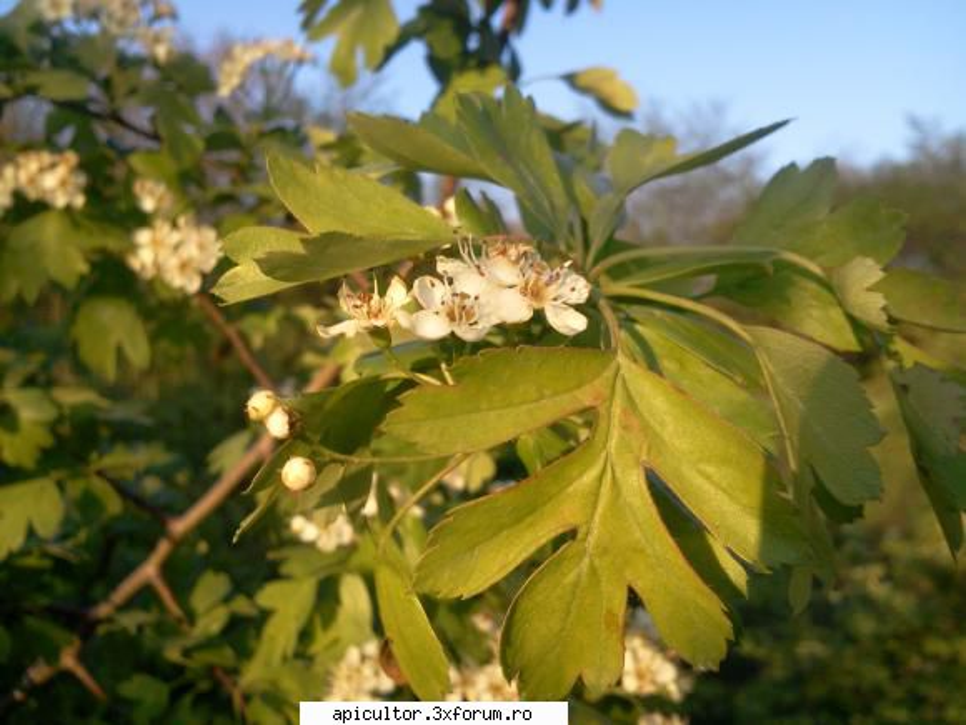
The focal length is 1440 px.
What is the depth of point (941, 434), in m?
0.215
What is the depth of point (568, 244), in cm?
23.7
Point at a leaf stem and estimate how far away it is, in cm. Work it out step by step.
Position in the image: (418, 497)
Endpoints: (378, 547), (462, 454)
Size in pixels = sqrt((462 - 378)^2 + (547 - 454)^2) = 125 px
Actual size ≈ 1.8 cm
Depth = focal length * actual size / size in pixels = 1440 * 1.8 / 125 = 20.7 cm
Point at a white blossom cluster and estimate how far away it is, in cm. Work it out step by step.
Position in the image: (472, 297)
Endpoints: (318, 327), (588, 284)
Size in pixels = sqrt((588 - 318)^2 + (327 - 284)^2) = 273 px
Actual size ≈ 3.9 cm
Depth = focal length * actual size / size in pixels = 1440 * 3.9 / 273 = 20.6 cm
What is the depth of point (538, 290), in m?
0.210
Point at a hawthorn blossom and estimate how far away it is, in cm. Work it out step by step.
Position in the image: (370, 310)
Endpoints: (315, 329), (408, 297)
Size in pixels = sqrt((408 - 315)^2 + (329 - 297)^2) = 98 px
Actual size ≈ 1.4 cm
Depth = focal length * actual size / size in pixels = 1440 * 1.4 / 98 = 20.6 cm
